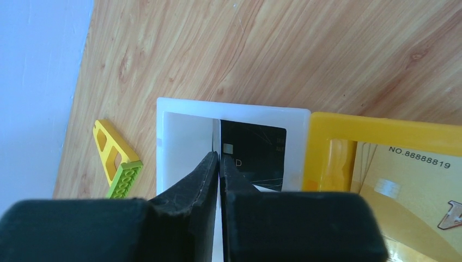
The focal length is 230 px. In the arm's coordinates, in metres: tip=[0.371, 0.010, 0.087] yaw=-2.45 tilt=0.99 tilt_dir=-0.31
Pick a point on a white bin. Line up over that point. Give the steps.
White bin: at (186, 108)
Spot straight below the gripper: (260, 148)
Gap right in the image ≈ -0.027 m
Gap up in the image ≈ 0.032 m
Image right, in the arm's axes = (cos(yaw), sin(yaw)) = (cos(-2.45), sin(-2.45)) = (-0.770, -0.638)
Image up, in the arm's axes = (-sin(yaw), cos(yaw)) = (0.638, -0.770)
Move = gap right × image right + gap up × image up = -0.027 × (-0.770, -0.638) + 0.032 × (0.638, -0.770) = (0.041, -0.007) m
Target = tip + move = (0.371, 0.010) + (0.041, -0.007) = (0.412, 0.003) m
Length of the move = √(0.041² + (-0.007)²) = 0.042 m
Lined up already (within 0.02 m)? 0.042 ≥ 0.02, so no
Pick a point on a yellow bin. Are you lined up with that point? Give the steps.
Yellow bin: at (381, 128)
Spot straight below the gripper: (260, 148)
Gap right in the image ≈ 0.087 m
Gap up in the image ≈ 0.024 m
Image right, in the arm's axes = (cos(yaw), sin(yaw)) = (cos(-2.45), sin(-2.45)) = (-0.770, -0.638)
Image up, in the arm's axes = (-sin(yaw), cos(yaw)) = (0.638, -0.770)
Move = gap right × image right + gap up × image up = 0.087 × (-0.770, -0.638) + 0.024 × (0.638, -0.770) = (-0.052, -0.074) m
Target = tip + move = (0.371, 0.010) + (-0.052, -0.074) = (0.319, -0.064) m
Length of the move = √((-0.052)² + (-0.074)²) = 0.090 m
Lined up (within 0.02 m)? 0.090 ≥ 0.02, so no
